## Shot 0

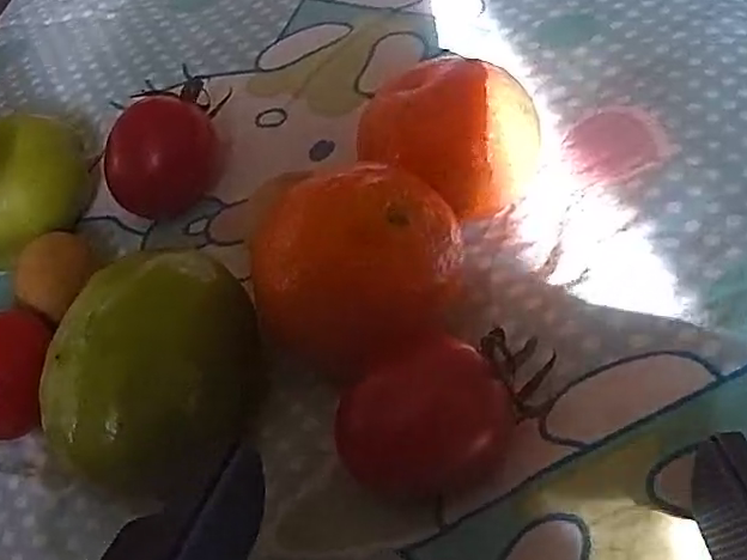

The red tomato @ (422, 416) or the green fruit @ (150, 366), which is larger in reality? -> The green fruit
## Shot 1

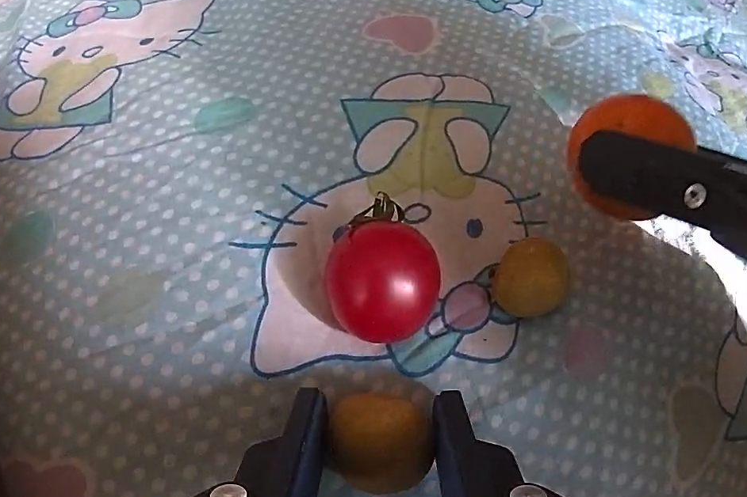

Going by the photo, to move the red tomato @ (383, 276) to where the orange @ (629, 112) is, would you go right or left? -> Right
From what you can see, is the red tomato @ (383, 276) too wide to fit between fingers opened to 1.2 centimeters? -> Yep
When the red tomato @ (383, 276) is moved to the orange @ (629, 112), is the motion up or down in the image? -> Up
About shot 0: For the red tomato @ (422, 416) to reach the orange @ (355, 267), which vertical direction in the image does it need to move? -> Up
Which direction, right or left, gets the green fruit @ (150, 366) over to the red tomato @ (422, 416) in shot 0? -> Right
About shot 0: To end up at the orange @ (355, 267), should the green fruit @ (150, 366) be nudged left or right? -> Right
